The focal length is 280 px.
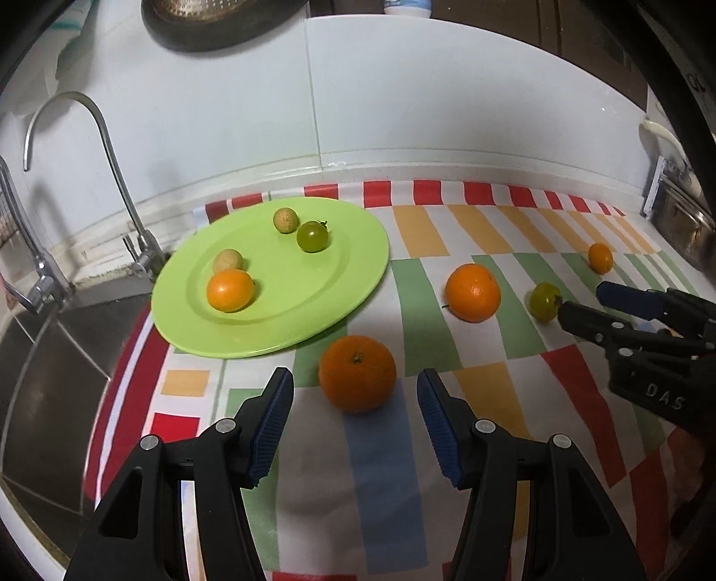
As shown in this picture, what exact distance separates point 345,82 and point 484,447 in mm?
345

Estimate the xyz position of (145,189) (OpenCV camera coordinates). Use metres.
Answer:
(-0.304, -0.166, 0.287)

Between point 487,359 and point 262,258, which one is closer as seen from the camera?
point 487,359

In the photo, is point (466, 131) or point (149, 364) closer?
point (149, 364)

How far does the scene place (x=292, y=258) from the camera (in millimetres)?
241

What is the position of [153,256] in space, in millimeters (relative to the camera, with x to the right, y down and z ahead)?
(-240, -56, 261)

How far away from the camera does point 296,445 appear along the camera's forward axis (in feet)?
0.427

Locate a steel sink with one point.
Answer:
(53, 357)

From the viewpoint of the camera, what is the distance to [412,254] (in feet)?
0.789

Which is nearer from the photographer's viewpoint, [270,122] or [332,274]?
[332,274]

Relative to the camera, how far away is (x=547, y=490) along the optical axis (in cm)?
4.4

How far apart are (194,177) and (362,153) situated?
0.226 meters

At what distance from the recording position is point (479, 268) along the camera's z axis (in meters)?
0.169

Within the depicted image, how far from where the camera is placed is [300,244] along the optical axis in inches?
9.26

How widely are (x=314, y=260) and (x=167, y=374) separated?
0.507 feet

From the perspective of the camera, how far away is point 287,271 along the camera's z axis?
8.96 inches

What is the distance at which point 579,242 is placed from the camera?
25.3 centimetres

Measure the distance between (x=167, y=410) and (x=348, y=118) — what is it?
34.1 centimetres
